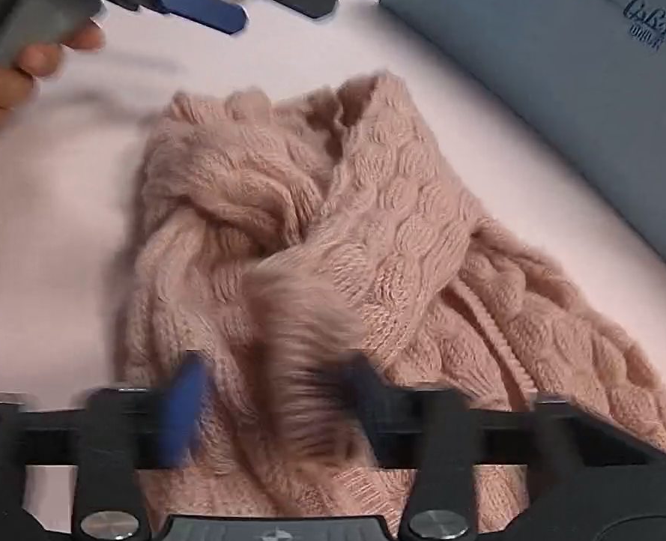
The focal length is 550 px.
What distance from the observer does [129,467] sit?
0.228 ft

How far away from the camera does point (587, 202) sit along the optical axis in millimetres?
406

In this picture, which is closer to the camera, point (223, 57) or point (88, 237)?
point (88, 237)

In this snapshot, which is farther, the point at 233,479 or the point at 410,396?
the point at 233,479

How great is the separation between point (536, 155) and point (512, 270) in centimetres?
20.9

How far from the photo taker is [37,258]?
0.705ft

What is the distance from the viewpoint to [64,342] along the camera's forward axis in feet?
0.632

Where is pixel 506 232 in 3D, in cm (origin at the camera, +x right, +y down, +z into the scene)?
(9.2, -1.9, 28.5)

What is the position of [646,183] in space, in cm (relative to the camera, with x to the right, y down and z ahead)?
(24.7, -6.3, 38.4)

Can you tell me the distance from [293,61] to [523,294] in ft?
0.911

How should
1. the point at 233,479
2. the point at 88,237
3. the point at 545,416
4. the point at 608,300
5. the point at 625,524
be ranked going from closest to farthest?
the point at 625,524
the point at 545,416
the point at 233,479
the point at 88,237
the point at 608,300

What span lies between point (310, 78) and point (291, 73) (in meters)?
0.016

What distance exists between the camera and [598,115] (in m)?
0.410

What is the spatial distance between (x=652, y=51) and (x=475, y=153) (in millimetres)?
168

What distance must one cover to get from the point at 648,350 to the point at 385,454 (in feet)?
0.912

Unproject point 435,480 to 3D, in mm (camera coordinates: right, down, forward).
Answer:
(14, 28, 71)

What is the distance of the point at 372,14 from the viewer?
58.1cm

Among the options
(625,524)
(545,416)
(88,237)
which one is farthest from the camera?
(88,237)

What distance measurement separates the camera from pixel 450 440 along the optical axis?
82 mm

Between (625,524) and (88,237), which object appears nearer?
(625,524)

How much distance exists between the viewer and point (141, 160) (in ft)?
0.925

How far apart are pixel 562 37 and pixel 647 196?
6.04 inches

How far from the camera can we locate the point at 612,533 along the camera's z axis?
2.18 inches
